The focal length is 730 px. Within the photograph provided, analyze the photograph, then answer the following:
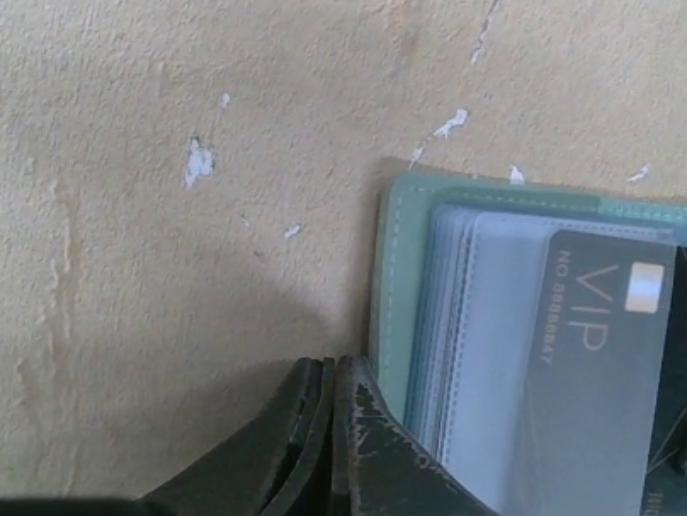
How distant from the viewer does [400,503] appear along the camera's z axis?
7.7 cm

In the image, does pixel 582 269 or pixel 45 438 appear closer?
pixel 45 438

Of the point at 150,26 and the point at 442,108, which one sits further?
the point at 442,108

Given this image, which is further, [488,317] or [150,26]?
[488,317]

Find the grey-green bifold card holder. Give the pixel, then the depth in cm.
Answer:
[398,263], 15.2 cm

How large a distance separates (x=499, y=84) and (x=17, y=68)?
0.095 meters

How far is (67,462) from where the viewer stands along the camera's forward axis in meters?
0.138

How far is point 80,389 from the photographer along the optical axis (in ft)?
0.447

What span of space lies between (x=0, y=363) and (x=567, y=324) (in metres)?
0.112

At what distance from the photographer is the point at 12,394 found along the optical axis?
132mm

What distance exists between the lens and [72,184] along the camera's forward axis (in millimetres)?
129

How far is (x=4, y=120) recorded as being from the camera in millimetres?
123

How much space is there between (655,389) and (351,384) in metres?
0.084

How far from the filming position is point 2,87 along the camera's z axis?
0.400 feet

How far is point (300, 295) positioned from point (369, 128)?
37 millimetres

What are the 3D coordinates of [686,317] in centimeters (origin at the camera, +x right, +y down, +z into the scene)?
(8.0, 1.4, 16.6)

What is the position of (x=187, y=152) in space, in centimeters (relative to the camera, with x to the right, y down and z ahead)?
(-2.8, -1.9, 13.5)

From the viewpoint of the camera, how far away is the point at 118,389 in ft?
0.456

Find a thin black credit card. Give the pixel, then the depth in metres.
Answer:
(662, 329), 0.164 metres
